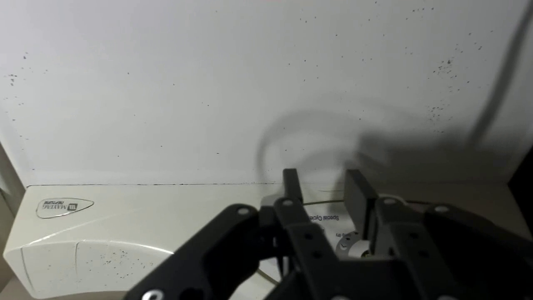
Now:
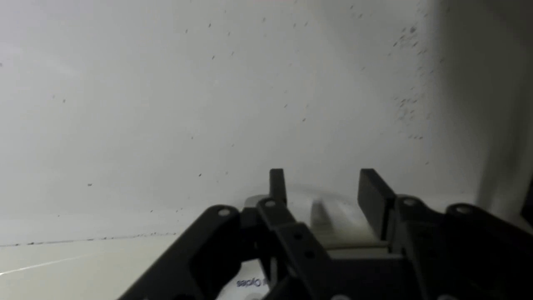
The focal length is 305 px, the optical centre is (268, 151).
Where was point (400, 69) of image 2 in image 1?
[435, 88]
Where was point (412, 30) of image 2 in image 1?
[449, 62]
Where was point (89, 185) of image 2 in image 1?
[218, 156]
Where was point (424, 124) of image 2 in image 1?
[446, 123]
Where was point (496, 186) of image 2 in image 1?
[493, 164]
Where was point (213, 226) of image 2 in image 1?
on the gripper
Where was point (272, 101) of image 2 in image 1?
[339, 108]
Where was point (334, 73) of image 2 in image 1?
[386, 91]
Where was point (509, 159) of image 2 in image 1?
[507, 147]
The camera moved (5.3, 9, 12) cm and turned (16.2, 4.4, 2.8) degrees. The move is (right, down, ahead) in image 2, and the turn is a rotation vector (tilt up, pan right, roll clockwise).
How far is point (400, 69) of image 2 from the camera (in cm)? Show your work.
Match in image 1: (435, 88)
Lens distortion: small
With the camera's turn undone = (435, 88) rotated by (-16.2, -4.4, -2.8) degrees = (402, 169)
Parallax in y = 169 - 69 = 100 px
Pixels from centre = 169 - 151 = 18 px
Depth = (focal length * move down - pixels from centre * move ahead) / parallax = (305 * 9 - 18 * 12) / 100 = (2745 - 216) / 100 = 2529 / 100 = 25.3 cm
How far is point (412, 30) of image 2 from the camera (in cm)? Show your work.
Match in image 1: (449, 62)
Lens distortion: small
With the camera's turn undone = (449, 62) rotated by (-16.2, -4.4, -2.8) degrees = (410, 145)
Parallax in y = 145 - 30 = 115 px
Pixels from centre = 145 - 151 = -6 px
Depth = (focal length * move down - pixels from centre * move ahead) / parallax = (305 * 9 - (-6) * 12) / 115 = (2745 - (-72)) / 115 = 2817 / 115 = 24.5 cm
